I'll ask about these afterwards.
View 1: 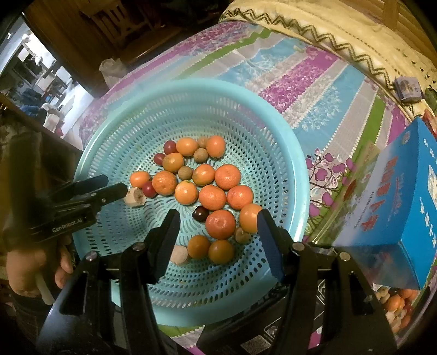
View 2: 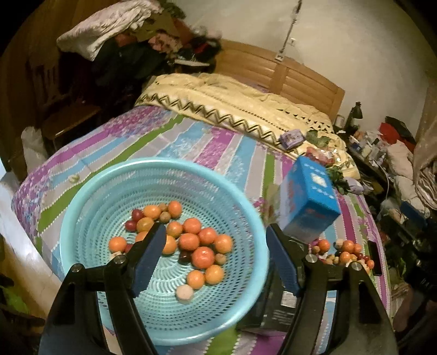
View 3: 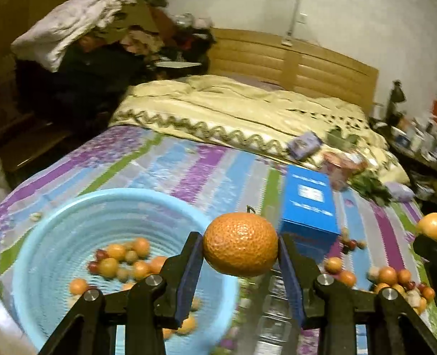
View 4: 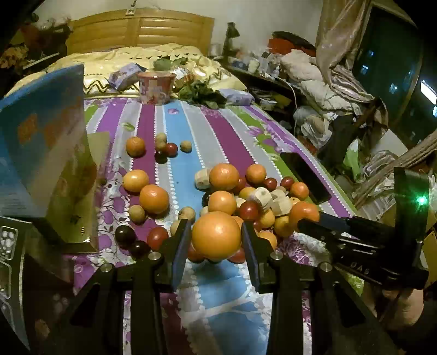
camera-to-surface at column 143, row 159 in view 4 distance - 12 inches
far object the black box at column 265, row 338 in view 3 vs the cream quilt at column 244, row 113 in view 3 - The cream quilt
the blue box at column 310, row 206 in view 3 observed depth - 12 inches
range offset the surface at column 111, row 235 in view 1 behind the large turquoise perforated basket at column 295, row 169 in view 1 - 3 inches
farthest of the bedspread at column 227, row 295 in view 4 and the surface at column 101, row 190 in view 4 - The surface at column 101, row 190 in view 4
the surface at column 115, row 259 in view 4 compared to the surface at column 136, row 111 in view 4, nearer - The surface at column 115, row 259 in view 4
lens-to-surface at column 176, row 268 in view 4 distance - 3 inches
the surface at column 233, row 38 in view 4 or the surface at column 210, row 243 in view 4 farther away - The surface at column 233, row 38 in view 4
